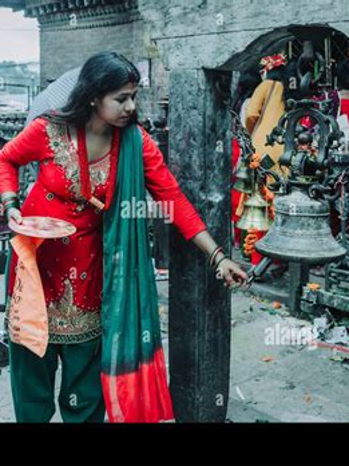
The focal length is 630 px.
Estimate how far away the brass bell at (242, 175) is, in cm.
334.6
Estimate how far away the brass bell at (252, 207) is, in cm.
373.0
